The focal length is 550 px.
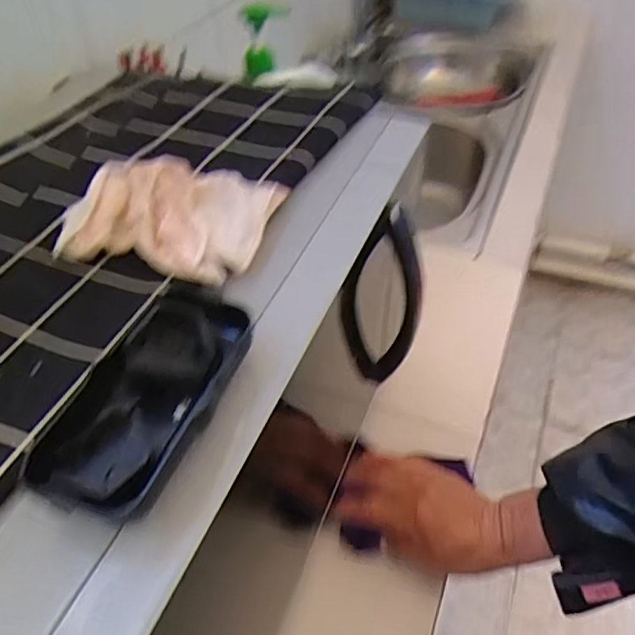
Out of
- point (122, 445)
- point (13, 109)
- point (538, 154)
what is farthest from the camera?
point (538, 154)

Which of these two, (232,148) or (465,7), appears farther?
(465,7)

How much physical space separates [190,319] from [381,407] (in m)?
0.35

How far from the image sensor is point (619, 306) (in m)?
1.64

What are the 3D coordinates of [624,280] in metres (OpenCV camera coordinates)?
(0.916, -0.109, 1.629)

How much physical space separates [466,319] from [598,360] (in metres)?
1.11

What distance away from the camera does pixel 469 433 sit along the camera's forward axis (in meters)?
0.56

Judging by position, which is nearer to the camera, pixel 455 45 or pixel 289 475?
pixel 289 475

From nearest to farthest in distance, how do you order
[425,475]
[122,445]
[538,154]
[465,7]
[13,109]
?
[122,445] < [425,475] < [13,109] < [538,154] < [465,7]

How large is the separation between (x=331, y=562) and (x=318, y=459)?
0.21m

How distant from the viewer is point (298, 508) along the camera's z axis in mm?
484

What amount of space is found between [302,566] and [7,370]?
0.47m

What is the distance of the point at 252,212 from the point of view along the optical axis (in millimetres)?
318

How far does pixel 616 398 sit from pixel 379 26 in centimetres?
118.6

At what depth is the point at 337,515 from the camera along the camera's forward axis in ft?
1.56

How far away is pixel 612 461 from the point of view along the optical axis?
382 mm

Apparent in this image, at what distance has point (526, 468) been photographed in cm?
132.7

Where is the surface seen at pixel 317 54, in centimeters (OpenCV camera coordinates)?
(0.1, -57.8, 120.0)

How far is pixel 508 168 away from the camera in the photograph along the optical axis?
2.967 feet

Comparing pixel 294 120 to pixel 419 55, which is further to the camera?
pixel 419 55

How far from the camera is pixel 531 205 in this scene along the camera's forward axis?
3.070 ft

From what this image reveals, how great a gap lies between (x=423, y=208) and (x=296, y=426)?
2.428 ft

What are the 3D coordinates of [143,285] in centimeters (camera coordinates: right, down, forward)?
(-9.3, -1.7, 29.3)
